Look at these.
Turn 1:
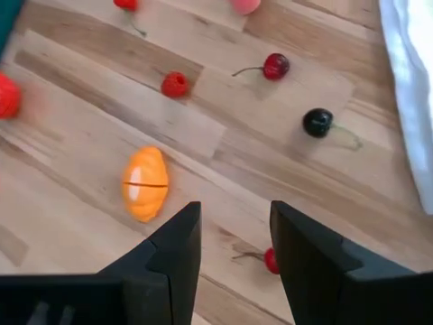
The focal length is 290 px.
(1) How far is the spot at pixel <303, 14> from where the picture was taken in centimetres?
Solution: 27.2
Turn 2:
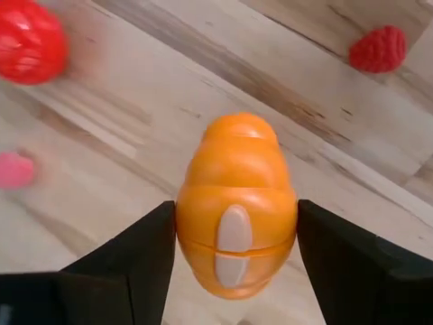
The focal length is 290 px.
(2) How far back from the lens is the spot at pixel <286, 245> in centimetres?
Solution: 9.6
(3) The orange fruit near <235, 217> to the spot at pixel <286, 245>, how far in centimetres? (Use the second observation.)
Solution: 2.2
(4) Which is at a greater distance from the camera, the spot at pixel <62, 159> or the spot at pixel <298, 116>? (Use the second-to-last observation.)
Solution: spot at pixel <62, 159>
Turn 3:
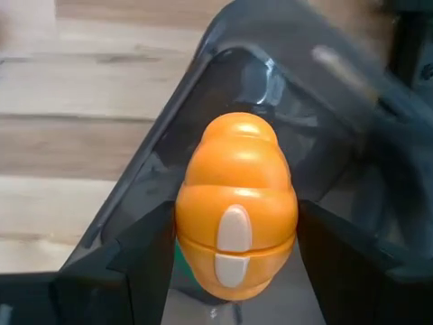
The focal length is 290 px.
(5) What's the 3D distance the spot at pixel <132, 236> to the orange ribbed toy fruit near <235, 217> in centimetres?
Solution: 3.0
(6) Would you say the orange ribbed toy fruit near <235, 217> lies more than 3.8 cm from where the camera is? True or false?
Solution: True
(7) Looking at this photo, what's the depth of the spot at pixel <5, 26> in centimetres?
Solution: 16.6
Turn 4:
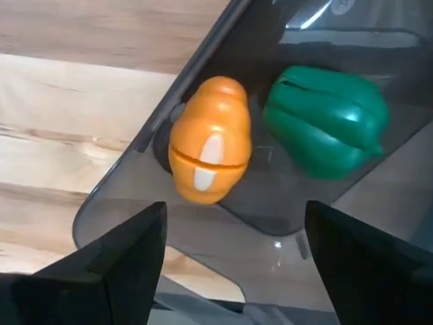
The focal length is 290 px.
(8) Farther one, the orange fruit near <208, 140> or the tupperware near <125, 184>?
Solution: tupperware
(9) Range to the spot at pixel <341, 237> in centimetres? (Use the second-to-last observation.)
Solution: 7.5
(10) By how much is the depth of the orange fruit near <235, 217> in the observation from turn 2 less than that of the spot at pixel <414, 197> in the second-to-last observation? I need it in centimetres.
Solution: 7.0
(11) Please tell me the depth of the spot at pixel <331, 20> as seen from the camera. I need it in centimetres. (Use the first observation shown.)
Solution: 26.6
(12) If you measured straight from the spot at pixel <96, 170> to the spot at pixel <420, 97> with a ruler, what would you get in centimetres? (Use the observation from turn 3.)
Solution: 20.6
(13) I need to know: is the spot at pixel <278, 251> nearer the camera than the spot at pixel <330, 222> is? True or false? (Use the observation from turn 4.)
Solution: False
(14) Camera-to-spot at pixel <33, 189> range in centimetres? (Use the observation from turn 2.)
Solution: 25.9
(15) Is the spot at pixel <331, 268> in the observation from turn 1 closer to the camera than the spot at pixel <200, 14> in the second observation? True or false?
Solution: True
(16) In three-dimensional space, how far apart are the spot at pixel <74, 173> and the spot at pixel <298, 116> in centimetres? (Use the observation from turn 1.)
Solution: 24.6
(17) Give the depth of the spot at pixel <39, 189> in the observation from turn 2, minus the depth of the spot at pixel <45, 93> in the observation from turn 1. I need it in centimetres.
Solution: -8.1
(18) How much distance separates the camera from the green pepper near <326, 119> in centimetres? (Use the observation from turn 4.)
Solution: 12.6
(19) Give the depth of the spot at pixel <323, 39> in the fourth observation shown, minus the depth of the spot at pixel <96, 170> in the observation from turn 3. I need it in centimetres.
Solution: -4.7
